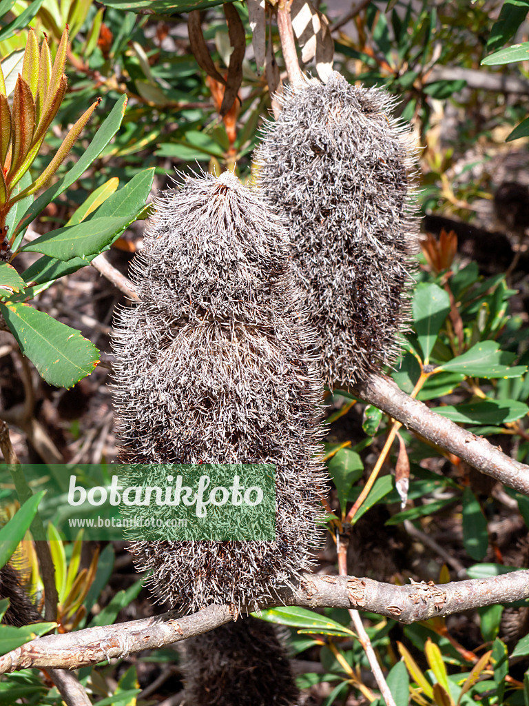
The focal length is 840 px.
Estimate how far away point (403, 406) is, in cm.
33.4
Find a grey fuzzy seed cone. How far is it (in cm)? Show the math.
Position in the image: (223, 384)
Edge pixels: (205, 176), (240, 603)
Span in pixels = √((240 − 205)² + (603 − 176)²) = 428 px
Actual span ≈ 13.4 cm
Depth = focal length × actual span / span in pixels = 840 × 13.4 / 428 = 26.3 cm
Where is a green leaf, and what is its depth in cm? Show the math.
Position in the image: (80, 165)
Edge pixels: (16, 234), (126, 96)
Span in pixels = √((126 − 16)² + (234 − 96)²) = 176 px
Actual span ≈ 5.9 cm
Depth = focal length × actual span / span in pixels = 840 × 5.9 / 176 = 28.2 cm
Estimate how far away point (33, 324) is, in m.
0.259
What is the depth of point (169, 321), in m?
0.259
